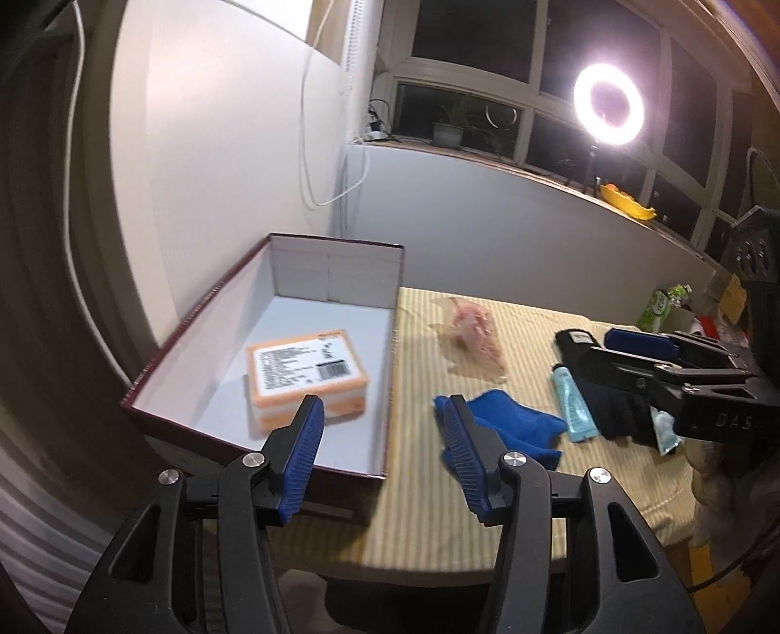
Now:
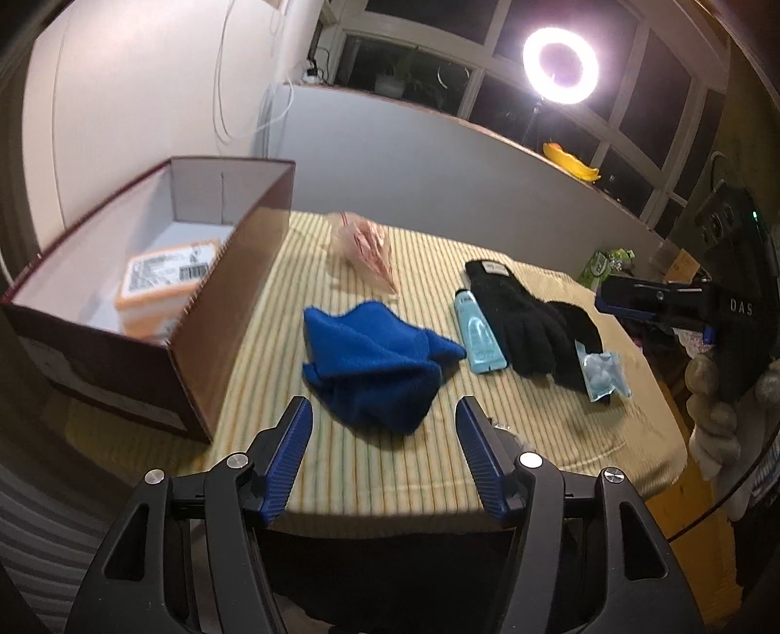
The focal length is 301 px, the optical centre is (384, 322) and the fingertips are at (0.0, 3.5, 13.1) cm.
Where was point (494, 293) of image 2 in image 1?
[582, 364]
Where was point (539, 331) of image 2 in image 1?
[622, 401]
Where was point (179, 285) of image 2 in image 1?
[322, 384]
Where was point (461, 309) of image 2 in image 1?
[560, 385]
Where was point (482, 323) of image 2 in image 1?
[577, 396]
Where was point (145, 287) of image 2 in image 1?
[284, 386]
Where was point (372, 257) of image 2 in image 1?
[487, 345]
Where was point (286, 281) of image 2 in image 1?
[408, 366]
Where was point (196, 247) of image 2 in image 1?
[324, 339]
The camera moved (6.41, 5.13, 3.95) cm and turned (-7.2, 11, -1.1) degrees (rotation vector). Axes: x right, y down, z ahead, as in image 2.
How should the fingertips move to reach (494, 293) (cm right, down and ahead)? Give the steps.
Same point in image 1: (582, 364)
Lens distortion: too large to triangulate
Depth ≈ 34.6 cm
Right of the camera ≈ 13.3 cm
Down from the camera ≈ -3.5 cm
From the fingertips = (right, down, depth) - fingertips = (13.3, -3.5, 34.6) - (0.0, 3.5, 13.1) = (13.3, -7.0, 21.5) cm
Between the fingers? no
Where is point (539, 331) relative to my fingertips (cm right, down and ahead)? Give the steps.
Same point in image 1: (622, 401)
Lens distortion: too large to triangulate
Depth ≈ 28.7 cm
Right of the camera ≈ 16.4 cm
Down from the camera ≈ 0.9 cm
From the fingertips = (right, down, depth) - fingertips = (16.4, 0.9, 28.7) - (0.0, 3.5, 13.1) = (16.4, -2.6, 15.6) cm
Between the fingers? no
